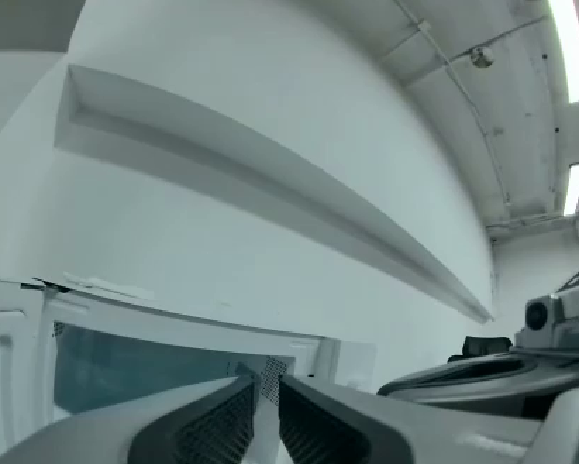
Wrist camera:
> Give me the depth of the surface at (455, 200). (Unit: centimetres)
Around 171.8 cm.
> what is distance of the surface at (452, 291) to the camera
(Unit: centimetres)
Around 162.4 cm.
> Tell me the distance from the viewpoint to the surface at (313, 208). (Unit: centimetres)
Around 82.9 cm.
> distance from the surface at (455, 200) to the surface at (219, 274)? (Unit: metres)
Around 2.110 m.
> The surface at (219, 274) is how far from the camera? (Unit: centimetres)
Around 55.9 cm.
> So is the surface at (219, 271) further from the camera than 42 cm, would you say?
Yes.
